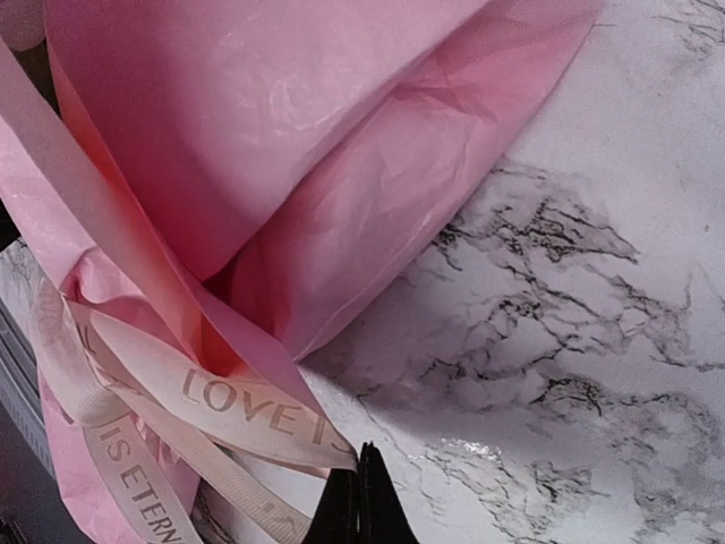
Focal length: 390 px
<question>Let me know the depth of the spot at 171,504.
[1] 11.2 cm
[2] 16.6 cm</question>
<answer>1</answer>
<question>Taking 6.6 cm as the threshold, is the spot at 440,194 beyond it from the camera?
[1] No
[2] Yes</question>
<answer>2</answer>
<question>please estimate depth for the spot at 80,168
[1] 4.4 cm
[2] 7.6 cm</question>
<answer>2</answer>
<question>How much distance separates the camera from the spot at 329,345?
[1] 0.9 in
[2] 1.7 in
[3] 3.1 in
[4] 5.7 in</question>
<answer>4</answer>
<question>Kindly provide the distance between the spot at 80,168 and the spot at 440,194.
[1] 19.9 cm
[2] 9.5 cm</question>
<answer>2</answer>
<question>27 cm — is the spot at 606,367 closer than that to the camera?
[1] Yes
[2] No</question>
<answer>1</answer>
